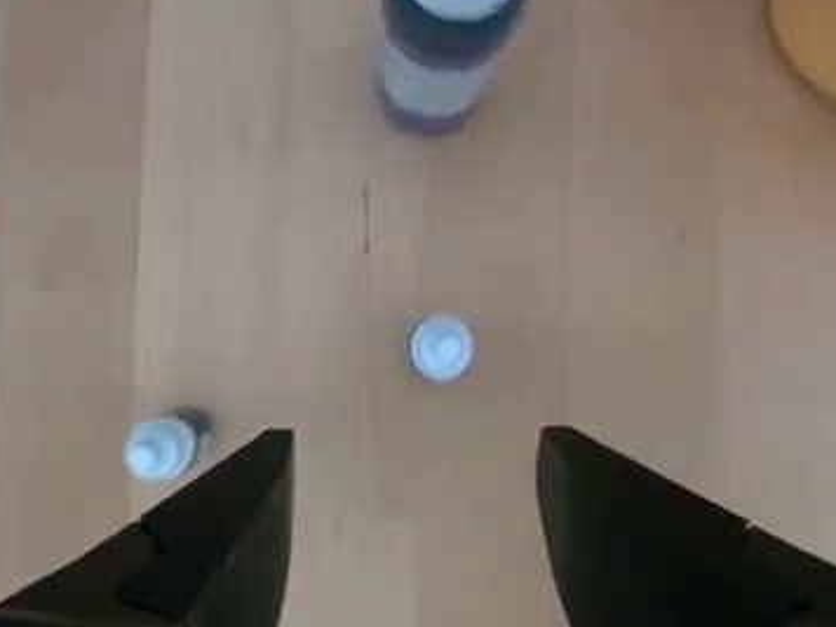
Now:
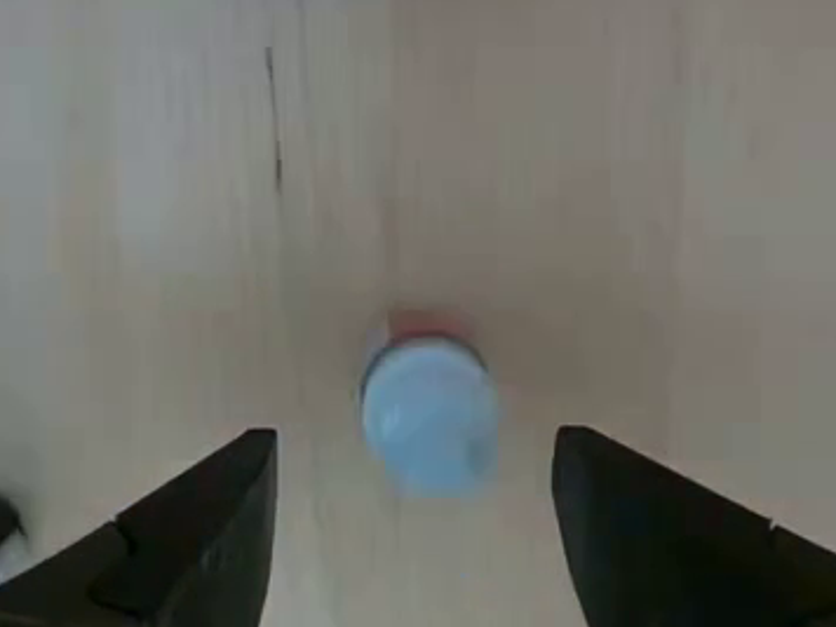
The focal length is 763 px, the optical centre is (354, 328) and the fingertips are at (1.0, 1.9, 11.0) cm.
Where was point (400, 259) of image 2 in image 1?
[428, 292]
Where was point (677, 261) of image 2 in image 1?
[571, 301]
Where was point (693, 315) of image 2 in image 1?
[580, 330]
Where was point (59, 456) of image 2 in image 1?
[239, 387]
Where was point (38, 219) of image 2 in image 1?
[241, 263]
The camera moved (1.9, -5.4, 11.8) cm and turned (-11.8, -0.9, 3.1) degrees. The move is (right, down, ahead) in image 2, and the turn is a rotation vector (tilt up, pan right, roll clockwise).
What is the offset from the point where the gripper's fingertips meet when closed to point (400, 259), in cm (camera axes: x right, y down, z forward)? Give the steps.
Same point in image 1: (428, 292)
Lens distortion: small
Corrected for the turn = (428, 292) rotated by (11.8, 0.9, -3.1) degrees = (436, 126)
Parallax in y = 126 - 259 = -133 px
Pixels from centre = 126 - 328 = -202 px
Depth = (focal length * move down - pixels from centre * move ahead) / parallax = (763 * (-5.4) - (-202) * 11.8) / (-133) = (-4120.2 - (-2383.6)) / (-133) = -1736.6 / (-133) = 13.1 cm
Right of the camera = (x - centre x) * depth / focal length = (400 - 354) * 13.1 / 763 = 0.8 cm
Down from the camera = (y - centre y) * depth / focal length = (259 - 328) * 13.1 / 763 = -1.2 cm
Offset = (right, down, depth) - fingertips = (0.8, -1.2, 13.1) - (1.0, 1.9, 11.0) = (-0.2, -3.1, 2.1) cm
If I closed now, would that point be between the fingertips? no
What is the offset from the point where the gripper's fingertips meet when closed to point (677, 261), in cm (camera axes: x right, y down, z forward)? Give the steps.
Same point in image 1: (571, 301)
Lens distortion: small
Corrected for the turn = (571, 301) rotated by (11.8, 0.9, -3.1) degrees = (585, 127)
Parallax in y = 127 - 261 = -134 px
Pixels from centre = 127 - 328 = -201 px
Depth = (focal length * move down - pixels from centre * move ahead) / parallax = (763 * (-5.4) - (-201) * 11.8) / (-134) = (-4120.2 - (-2371.8)) / (-134) = -1748.4 / (-134) = 13.0 cm
Right of the camera = (x - centre x) * depth / focal length = (677 - 354) * 13.0 / 763 = 5.5 cm
Down from the camera = (y - centre y) * depth / focal length = (261 - 328) * 13.0 / 763 = -1.1 cm
Offset = (right, down, depth) - fingertips = (5.5, -1.1, 13.0) - (1.0, 1.9, 11.0) = (4.5, -3.0, 2.0) cm
If I closed now, would that point be between the fingertips? no
